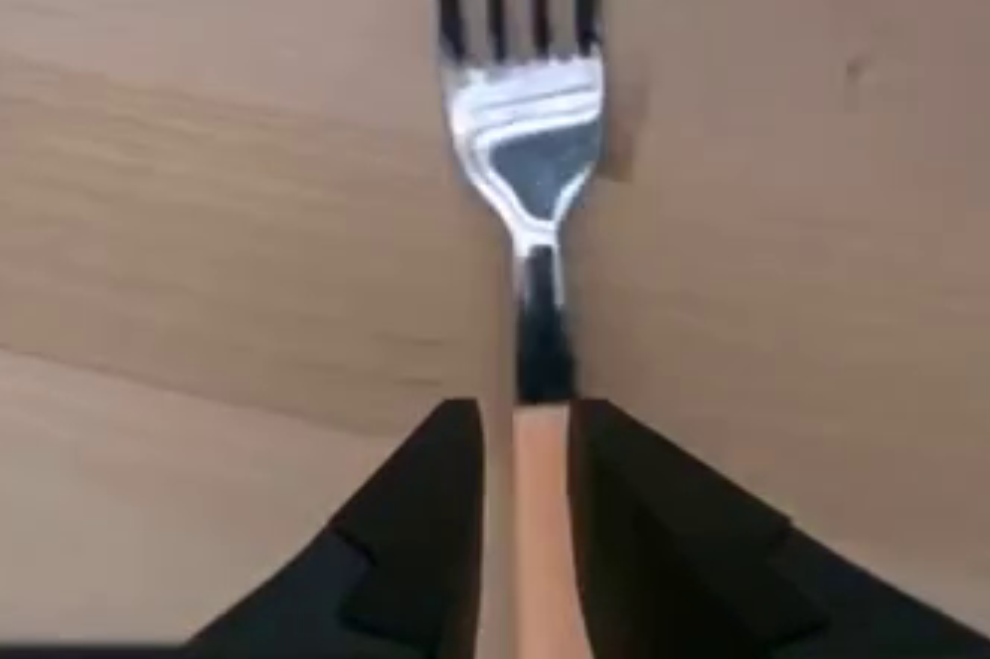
find the forward offset of the fork at (526, 120) from the fingertips along the tool axis
Answer in millimetres.
42 mm.
image from the wrist: is it up or down to get on the fork at (526, 120)
Up.
